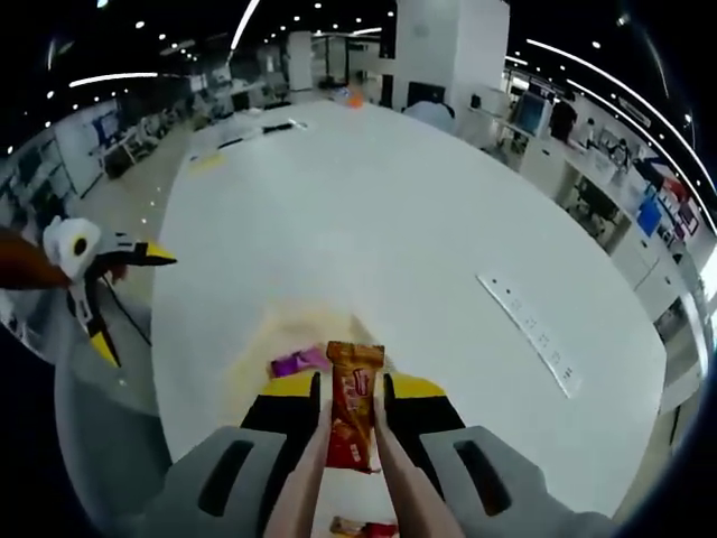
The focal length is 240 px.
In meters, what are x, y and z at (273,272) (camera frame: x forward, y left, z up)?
(0.388, 0.138, -0.003)

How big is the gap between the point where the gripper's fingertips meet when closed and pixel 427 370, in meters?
0.198

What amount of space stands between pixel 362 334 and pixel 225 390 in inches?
8.06

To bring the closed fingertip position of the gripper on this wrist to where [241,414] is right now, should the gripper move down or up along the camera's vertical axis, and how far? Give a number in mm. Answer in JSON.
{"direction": "down", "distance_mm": 129}

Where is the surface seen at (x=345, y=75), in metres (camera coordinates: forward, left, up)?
(4.774, 0.254, 5.225)

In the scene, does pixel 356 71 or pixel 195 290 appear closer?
pixel 195 290

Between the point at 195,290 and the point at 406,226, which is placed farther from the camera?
the point at 406,226

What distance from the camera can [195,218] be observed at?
49.4 centimetres

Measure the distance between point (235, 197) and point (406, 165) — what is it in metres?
0.498

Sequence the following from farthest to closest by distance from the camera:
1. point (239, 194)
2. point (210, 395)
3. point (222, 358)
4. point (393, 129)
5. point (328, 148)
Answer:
point (393, 129) → point (328, 148) → point (239, 194) → point (222, 358) → point (210, 395)

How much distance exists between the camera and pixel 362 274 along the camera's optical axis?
1.281 ft

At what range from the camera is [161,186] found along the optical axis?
8.118 ft

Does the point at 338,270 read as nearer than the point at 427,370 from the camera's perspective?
No

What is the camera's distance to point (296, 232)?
45.5 centimetres

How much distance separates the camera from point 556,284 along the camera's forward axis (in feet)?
1.247

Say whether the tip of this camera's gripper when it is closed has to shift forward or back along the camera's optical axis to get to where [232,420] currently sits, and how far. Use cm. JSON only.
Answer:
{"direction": "forward", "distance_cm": 10.4}

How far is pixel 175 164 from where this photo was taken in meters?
2.933

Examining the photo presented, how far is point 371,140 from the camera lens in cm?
79.9

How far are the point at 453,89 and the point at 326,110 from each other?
1.722m

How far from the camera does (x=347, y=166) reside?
641 mm

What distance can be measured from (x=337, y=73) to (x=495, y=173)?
6463 millimetres

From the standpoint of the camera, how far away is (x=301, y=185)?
56.9 centimetres

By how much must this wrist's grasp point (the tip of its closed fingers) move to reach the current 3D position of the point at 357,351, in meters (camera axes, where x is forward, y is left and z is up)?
(-0.010, 0.010, 0.014)

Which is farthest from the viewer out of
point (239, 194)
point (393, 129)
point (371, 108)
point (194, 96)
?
point (194, 96)

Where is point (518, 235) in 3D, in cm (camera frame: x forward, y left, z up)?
(47.3, -39.4, 8.5)

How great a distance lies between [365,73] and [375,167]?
232.57 inches

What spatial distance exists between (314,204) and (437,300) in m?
0.336
